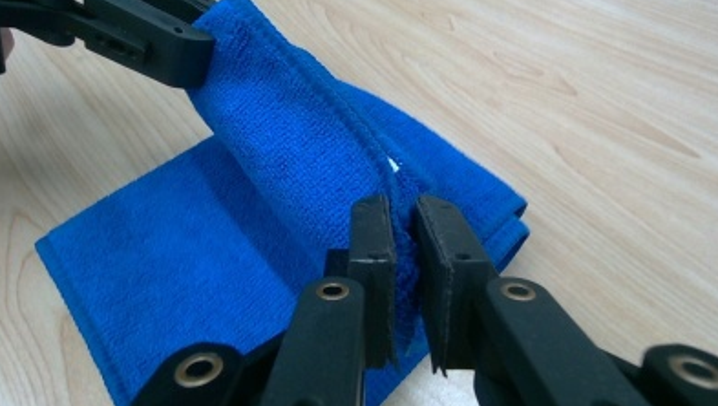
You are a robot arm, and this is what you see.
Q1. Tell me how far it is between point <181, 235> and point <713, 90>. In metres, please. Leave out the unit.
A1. 0.315

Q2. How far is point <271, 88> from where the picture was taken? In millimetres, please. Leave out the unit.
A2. 142

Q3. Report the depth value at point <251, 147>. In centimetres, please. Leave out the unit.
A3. 14.3

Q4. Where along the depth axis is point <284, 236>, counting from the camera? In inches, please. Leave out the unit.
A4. 6.8

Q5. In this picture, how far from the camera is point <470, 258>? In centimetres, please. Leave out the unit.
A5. 7.2

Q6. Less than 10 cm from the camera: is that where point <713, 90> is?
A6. No.

